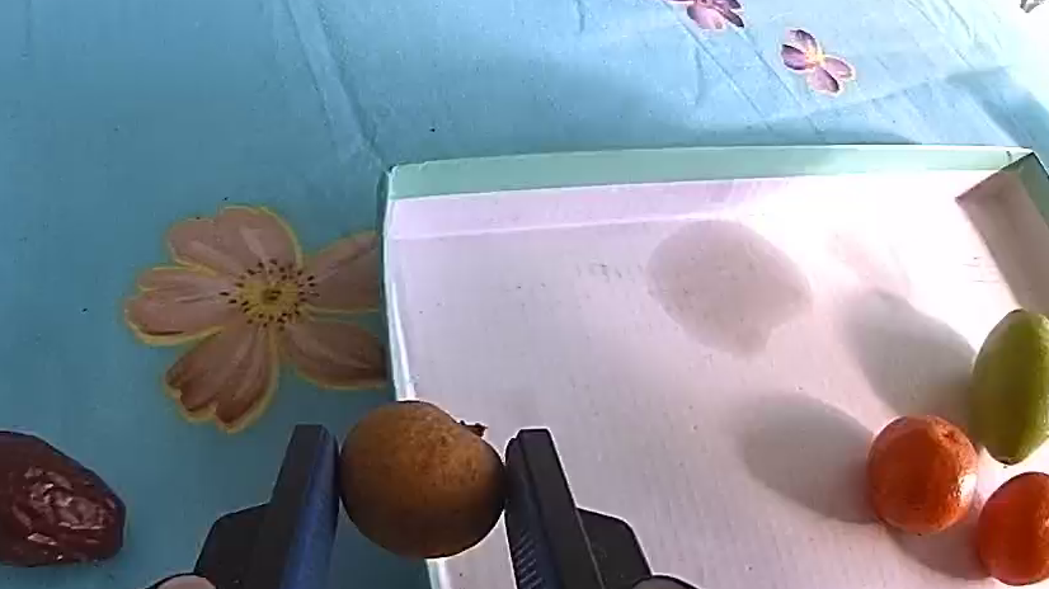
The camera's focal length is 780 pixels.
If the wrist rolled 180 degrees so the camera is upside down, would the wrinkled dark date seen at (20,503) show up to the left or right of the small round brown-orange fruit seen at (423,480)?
right
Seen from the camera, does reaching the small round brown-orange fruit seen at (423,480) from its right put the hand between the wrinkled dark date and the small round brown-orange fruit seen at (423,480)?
no
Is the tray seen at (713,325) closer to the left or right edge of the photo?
right
